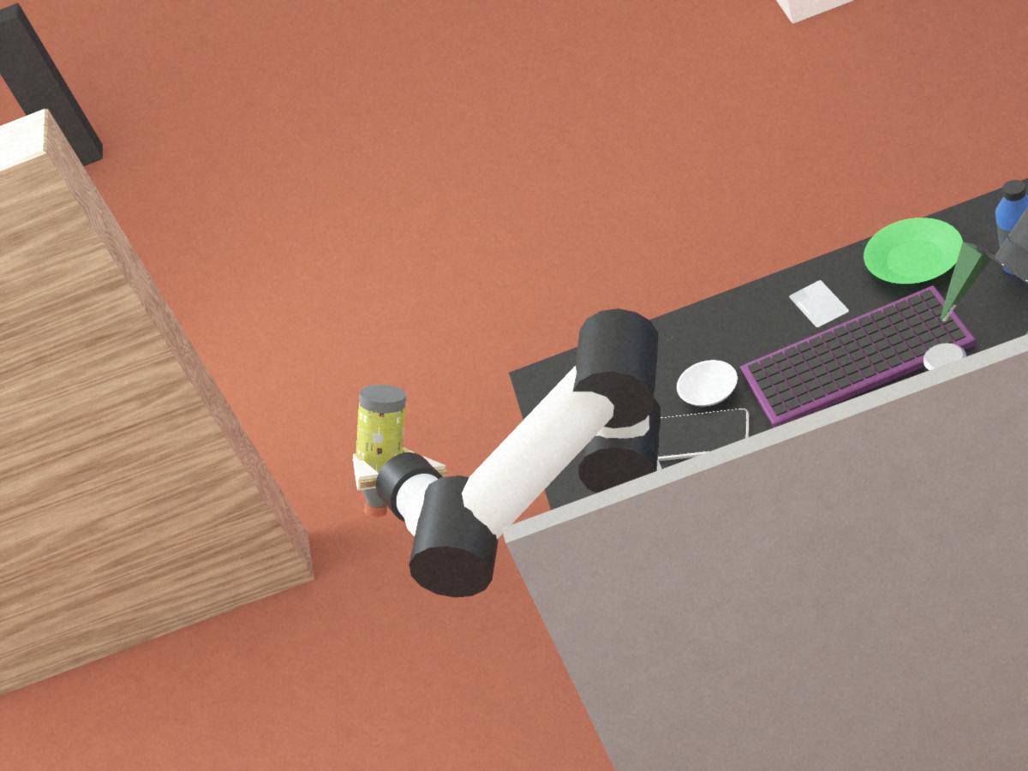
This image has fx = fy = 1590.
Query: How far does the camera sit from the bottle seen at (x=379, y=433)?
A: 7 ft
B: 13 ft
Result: A: 7 ft
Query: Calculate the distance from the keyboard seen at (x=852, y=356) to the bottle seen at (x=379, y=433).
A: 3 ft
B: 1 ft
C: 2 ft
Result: C: 2 ft
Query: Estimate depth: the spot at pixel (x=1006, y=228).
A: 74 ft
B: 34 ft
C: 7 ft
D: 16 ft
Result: C: 7 ft
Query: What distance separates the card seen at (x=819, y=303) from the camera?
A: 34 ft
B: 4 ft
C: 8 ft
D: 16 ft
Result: C: 8 ft
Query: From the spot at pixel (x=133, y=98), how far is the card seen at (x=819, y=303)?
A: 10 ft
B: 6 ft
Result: A: 10 ft
